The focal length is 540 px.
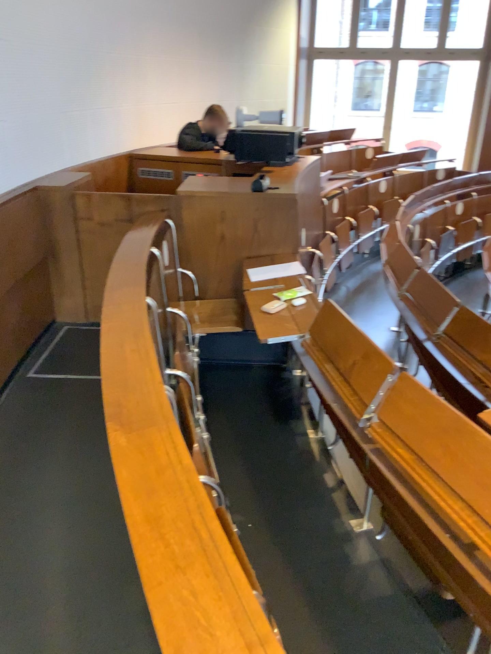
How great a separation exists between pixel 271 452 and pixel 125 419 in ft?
5.29

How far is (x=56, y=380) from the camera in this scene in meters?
2.86

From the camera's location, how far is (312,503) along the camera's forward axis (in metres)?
2.39

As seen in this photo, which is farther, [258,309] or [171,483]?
[258,309]

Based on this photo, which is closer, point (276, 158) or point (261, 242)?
point (261, 242)

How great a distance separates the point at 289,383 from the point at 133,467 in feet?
7.47

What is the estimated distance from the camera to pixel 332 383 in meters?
1.97

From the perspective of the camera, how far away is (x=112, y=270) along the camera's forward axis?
2.14 metres

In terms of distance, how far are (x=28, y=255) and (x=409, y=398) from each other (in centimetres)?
225

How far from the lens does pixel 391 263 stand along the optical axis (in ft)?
11.8

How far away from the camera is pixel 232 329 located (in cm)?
326

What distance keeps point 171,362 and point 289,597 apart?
1.06m

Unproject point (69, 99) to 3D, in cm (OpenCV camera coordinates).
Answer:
(-118, -148, 363)

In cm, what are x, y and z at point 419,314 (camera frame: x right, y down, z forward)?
(102, -3, 314)

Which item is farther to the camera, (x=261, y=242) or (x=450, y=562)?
(x=261, y=242)

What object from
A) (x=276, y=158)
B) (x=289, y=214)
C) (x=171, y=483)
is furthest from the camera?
(x=276, y=158)

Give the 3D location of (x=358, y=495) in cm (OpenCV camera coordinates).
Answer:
(54, 83, 256)

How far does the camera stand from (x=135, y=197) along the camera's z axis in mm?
3295

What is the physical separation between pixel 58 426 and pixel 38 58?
2183 mm

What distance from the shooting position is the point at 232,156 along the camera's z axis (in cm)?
435

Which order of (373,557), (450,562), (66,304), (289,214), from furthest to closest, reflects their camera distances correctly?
(66,304)
(289,214)
(373,557)
(450,562)

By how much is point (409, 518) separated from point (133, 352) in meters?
1.05

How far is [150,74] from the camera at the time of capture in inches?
193
